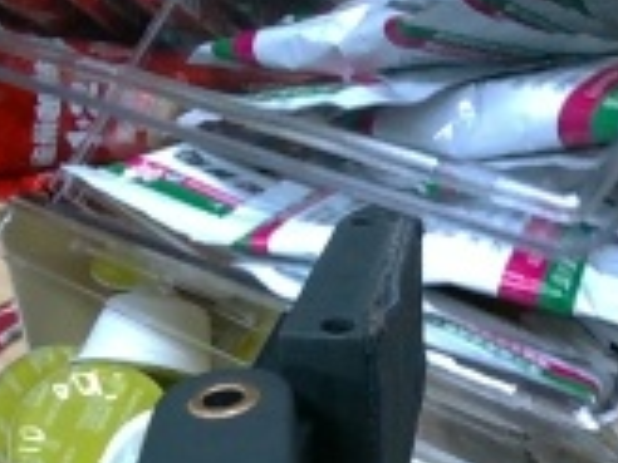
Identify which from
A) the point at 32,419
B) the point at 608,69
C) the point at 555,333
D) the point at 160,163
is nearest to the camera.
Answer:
the point at 555,333

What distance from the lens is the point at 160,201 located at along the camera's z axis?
18.2cm

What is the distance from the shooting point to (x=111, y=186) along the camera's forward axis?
0.19 m

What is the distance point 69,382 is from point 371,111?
0.18 metres

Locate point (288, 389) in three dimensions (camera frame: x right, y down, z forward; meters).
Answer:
(-0.001, 0.014, 0.073)

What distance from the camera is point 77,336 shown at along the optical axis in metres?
0.34

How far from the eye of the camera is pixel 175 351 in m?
0.31

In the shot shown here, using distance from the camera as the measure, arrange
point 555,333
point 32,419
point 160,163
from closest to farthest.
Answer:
point 555,333
point 160,163
point 32,419

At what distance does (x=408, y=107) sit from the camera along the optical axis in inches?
6.58

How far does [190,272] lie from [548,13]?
93 mm

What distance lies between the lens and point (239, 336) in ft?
1.01

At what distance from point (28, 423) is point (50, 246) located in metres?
0.07

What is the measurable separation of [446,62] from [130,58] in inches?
2.94

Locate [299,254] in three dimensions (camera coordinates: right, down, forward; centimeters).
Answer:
(-0.1, 0.4, 15.5)

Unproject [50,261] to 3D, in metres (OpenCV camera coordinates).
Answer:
(-0.093, 0.011, 0.337)

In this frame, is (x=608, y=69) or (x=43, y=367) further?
(x=43, y=367)

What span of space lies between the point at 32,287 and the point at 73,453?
0.07 meters

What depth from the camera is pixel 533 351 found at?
0.443 feet

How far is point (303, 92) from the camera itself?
0.18 m

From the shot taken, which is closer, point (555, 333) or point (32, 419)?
point (555, 333)

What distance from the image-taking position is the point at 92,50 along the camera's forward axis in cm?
21.1

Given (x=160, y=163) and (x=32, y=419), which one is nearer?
(x=160, y=163)

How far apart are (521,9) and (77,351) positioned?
0.22 m
